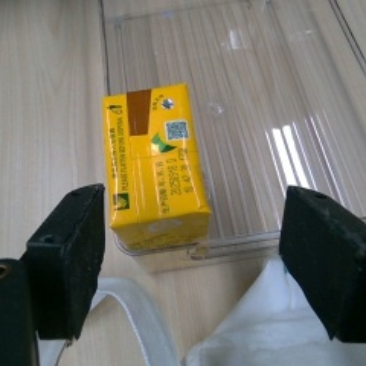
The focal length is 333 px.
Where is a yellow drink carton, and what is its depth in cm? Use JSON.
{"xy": [156, 163], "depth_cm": 13.7}
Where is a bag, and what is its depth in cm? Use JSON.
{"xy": [264, 336], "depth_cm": 17.0}
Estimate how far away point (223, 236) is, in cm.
23.8
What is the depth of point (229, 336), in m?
0.178
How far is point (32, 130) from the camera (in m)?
0.288
